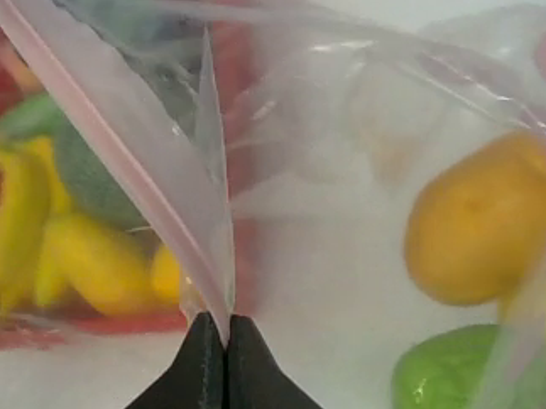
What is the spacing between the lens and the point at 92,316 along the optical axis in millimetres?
511

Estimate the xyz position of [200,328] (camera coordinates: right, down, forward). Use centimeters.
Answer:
(-1.5, 2.5, 13.2)

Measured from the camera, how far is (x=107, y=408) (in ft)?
1.824

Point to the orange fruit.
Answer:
(480, 220)

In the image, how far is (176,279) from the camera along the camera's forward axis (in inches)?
18.99

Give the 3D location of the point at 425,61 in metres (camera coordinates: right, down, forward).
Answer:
(0.111, -0.104, 0.499)

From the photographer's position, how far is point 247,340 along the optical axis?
0.125 metres

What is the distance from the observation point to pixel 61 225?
509 mm

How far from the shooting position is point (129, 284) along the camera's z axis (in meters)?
0.492

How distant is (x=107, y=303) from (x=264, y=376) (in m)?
0.416

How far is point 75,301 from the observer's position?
1.682 feet

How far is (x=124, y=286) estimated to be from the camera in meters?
0.493
